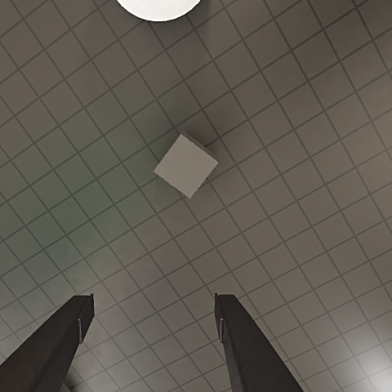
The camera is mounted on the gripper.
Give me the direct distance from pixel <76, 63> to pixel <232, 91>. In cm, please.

~12.0 centimetres

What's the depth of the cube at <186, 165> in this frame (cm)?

It's roughly 25.1 centimetres from the lens.

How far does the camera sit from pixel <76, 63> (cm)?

26.7 centimetres, roughly.

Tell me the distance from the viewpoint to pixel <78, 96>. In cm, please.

I'd say 27.3 centimetres.

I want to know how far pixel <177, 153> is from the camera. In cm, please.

The camera is 24.9 centimetres from pixel <177, 153>.

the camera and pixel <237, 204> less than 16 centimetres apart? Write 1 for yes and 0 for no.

0

